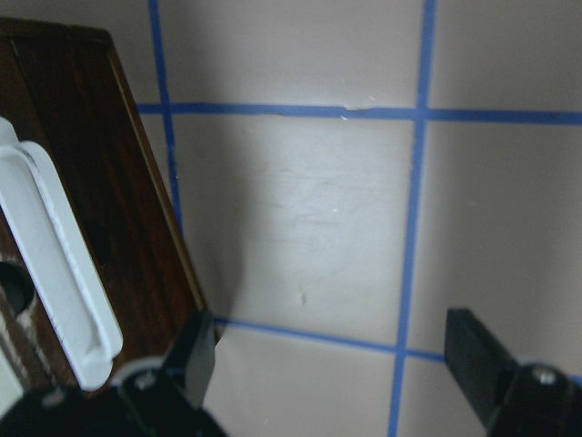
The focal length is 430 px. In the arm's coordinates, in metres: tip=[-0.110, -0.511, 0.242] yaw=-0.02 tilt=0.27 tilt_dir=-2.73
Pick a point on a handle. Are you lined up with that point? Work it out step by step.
Handle: at (35, 205)
Where the gripper would land: (382, 177)
Error right in the image: about -0.212 m
Error up in the image: about 0.011 m (measured in the arm's xy plane; from this camera angle, the point appears below the landing spot)
Image right, in the arm's axes = (cos(yaw), sin(yaw)) = (cos(-0.02), sin(-0.02)) = (1.000, -0.020)
Image up, in the arm's axes = (-sin(yaw), cos(yaw)) = (0.020, 1.000)
Move = error right * image right + error up * image up = -0.212 * (1.000, -0.020) + 0.011 * (0.020, 1.000) = (-0.212, 0.015) m
New position = tip + move = (-0.110, -0.511) + (-0.212, 0.015) = (-0.322, -0.496) m
Length of the move = sqrt((-0.212)^2 + 0.015^2) = 0.213 m
Lined up (within 0.02 m)? 0.213 >= 0.02, so no
